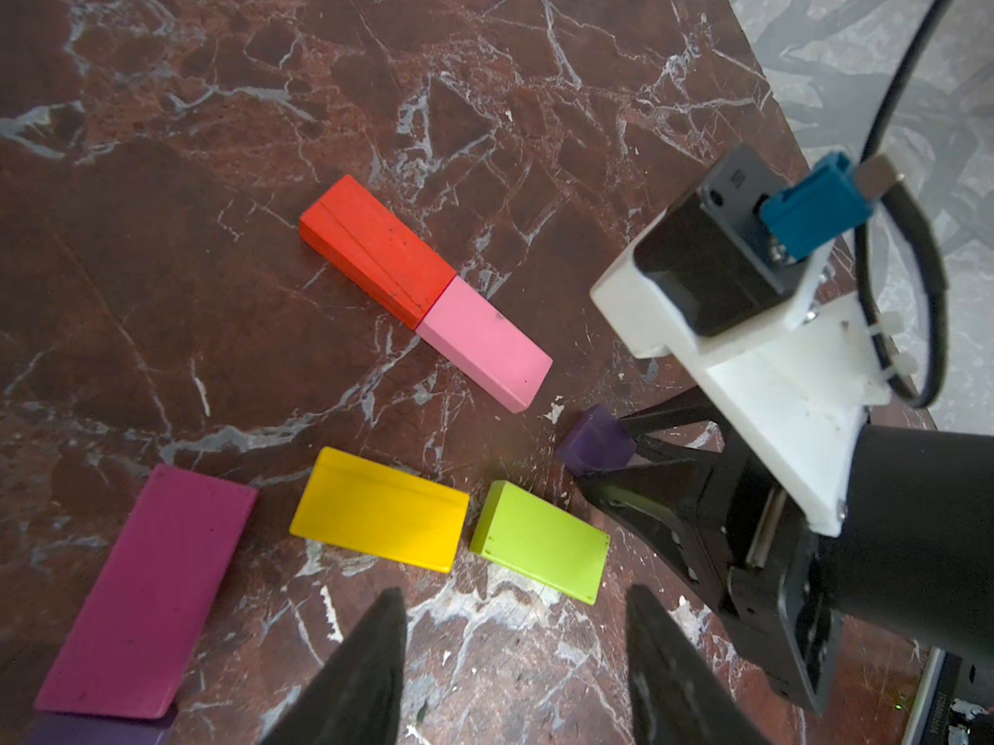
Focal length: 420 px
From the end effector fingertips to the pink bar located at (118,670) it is 11 centimeters.
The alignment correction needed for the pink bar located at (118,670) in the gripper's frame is 11 centimeters left and 3 centimeters down.
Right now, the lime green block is 9 centimeters from the gripper tips.
